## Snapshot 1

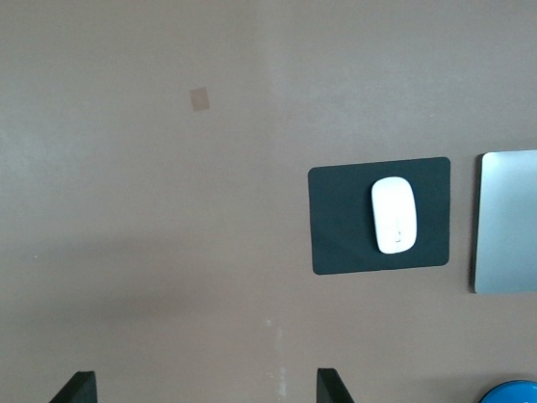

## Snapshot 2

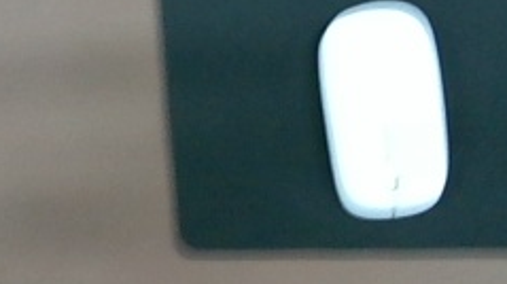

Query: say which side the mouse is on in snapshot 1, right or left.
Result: right
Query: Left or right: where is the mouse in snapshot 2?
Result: right
